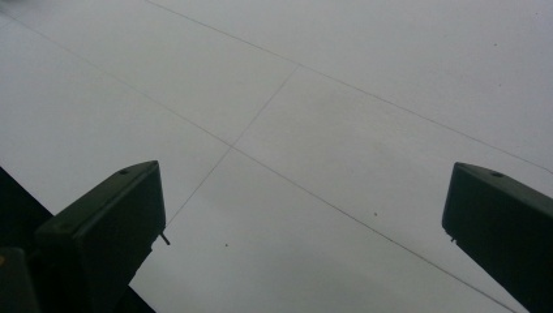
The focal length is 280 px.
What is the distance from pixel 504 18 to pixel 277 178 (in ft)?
0.793

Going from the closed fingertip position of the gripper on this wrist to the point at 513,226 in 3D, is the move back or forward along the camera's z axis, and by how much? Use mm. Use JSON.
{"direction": "back", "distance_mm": 40}

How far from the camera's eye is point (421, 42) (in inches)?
9.43

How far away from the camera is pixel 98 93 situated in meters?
0.247

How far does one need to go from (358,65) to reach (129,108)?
7.60 inches

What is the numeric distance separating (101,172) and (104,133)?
35 mm

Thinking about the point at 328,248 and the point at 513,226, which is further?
the point at 328,248

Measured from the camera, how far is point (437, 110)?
20.8 cm

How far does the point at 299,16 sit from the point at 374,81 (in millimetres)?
102

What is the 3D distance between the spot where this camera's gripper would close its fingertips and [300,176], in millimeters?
83

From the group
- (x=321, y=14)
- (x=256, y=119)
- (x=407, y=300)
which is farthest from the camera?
(x=321, y=14)

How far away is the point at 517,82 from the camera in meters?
0.212

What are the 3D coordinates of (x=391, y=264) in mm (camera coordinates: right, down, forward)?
(68, 63, 165)

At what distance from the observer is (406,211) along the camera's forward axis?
177mm

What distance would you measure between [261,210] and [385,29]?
0.635ft

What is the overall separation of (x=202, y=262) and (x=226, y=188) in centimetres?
5.0

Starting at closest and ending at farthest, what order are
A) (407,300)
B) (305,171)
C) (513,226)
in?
(513,226), (407,300), (305,171)

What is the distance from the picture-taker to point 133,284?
0.172 m

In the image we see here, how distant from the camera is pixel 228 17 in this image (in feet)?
0.908

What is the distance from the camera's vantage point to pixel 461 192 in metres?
0.088

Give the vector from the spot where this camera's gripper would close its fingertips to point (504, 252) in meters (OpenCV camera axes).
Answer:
(0.052, 0.019, -0.037)

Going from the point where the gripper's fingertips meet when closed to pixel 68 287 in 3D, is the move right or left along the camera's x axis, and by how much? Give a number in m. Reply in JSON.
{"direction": "left", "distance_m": 0.049}

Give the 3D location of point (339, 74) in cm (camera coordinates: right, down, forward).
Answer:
(5.2, -6.6, 23.1)

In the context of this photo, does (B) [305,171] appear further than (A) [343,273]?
Yes

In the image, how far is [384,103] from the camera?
0.215 metres

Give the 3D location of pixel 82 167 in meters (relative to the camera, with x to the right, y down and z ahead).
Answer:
(-0.147, 0.009, 0.214)

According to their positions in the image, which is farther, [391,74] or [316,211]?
[391,74]
